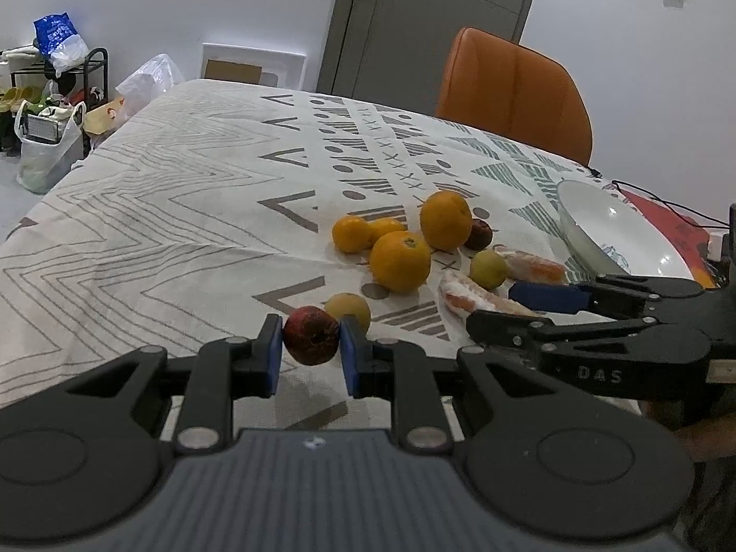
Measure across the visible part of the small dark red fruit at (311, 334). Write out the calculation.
Physical size ≈ 2.2 cm
Endpoints: (311, 306), (311, 365)
Size in pixels = 365 - 306 = 59 px
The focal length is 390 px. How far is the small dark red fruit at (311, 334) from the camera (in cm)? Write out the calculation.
Distance = focal length × physical size / size in pixels = 390 × 2.2 / 59 = 14.5 cm
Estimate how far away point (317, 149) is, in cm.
37.3
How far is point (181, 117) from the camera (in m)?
0.38
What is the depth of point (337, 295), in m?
0.20
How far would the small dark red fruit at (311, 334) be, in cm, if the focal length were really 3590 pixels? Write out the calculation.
Distance = focal length × physical size / size in pixels = 3590 × 2.2 / 59 = 133.9 cm
